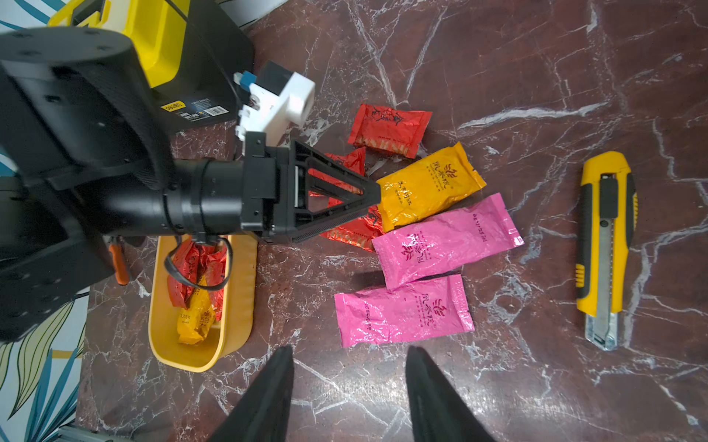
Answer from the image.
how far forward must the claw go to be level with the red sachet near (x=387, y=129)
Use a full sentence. Along where the gripper points, the separation between its tips and the red sachet near (x=387, y=129) is 25.6 cm.
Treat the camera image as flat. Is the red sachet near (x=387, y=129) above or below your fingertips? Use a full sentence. In the camera image, the red sachet near (x=387, y=129) is above the fingertips.
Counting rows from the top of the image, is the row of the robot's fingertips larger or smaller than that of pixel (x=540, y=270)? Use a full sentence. The row number is larger for the robot's fingertips.
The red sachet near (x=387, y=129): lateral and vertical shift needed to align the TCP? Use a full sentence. You point straight at the red sachet near (x=387, y=129) after moving 4.6 cm to the right and 4.1 cm up.
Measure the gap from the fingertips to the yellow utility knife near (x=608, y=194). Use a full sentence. The gap from the gripper tips to the yellow utility knife is around 26.5 cm.
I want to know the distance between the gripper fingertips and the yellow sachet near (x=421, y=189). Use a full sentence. From the fingertips, the distance to the yellow sachet near (x=421, y=189) comes to 20.7 cm.
